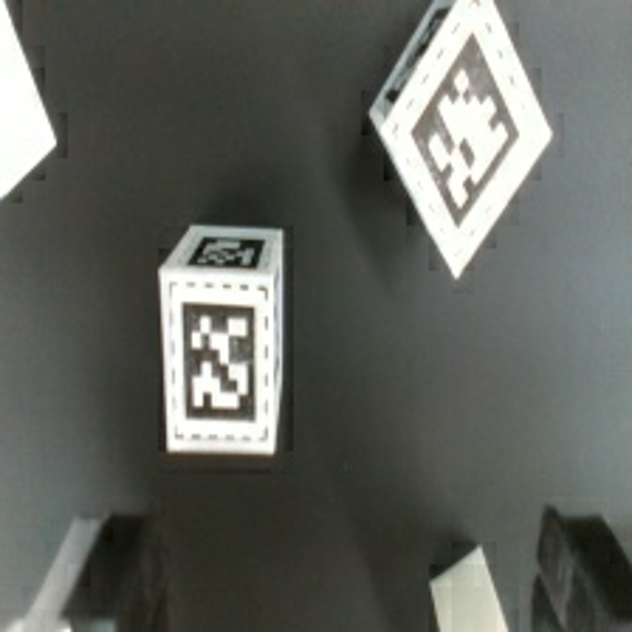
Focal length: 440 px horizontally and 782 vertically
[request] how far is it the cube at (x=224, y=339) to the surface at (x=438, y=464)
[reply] 3.4 inches
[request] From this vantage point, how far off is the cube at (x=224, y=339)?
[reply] 4.9 inches
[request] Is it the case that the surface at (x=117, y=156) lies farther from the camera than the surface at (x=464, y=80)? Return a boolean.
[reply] True
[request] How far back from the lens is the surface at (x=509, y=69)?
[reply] 4.4 inches
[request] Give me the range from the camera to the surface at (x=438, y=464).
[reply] 6.5 inches
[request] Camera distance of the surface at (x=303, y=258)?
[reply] 5.9 inches
